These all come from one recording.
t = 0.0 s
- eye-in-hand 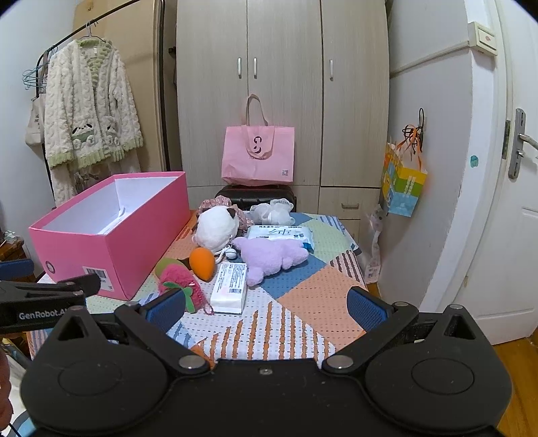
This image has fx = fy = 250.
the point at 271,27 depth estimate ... 34.7 in
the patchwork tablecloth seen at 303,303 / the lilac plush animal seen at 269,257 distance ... 3.3 in
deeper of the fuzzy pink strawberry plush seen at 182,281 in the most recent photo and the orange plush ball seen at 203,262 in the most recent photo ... the orange plush ball
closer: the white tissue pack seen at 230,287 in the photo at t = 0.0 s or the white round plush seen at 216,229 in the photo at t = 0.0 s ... the white tissue pack
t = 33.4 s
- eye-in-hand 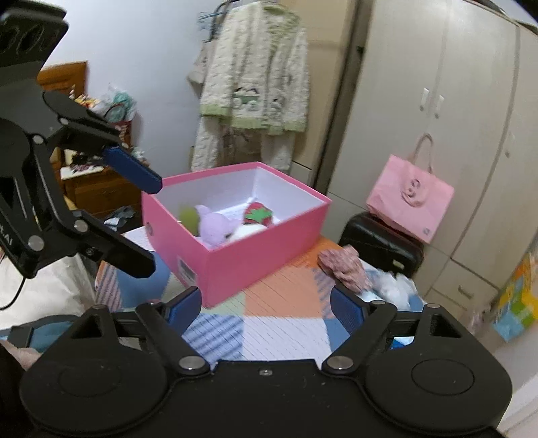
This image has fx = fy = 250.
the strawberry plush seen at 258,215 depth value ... 20.5 in
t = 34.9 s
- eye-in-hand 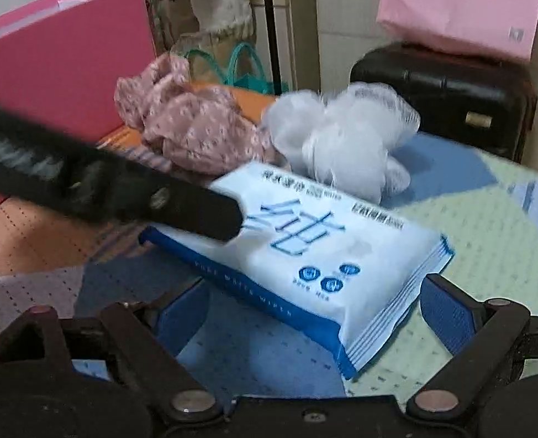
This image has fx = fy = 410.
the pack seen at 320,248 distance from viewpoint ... 6.5 in
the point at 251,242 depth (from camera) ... 6.8 in
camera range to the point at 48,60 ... 9.9 in
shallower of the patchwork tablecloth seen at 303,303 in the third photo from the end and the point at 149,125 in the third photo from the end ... the patchwork tablecloth seen at 303,303 in the third photo from the end
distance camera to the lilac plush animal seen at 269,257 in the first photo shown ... 14.6 in
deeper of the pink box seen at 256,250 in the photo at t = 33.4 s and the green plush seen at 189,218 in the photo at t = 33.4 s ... the green plush
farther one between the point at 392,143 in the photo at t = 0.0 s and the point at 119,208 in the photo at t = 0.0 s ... the point at 392,143 in the photo at t = 0.0 s
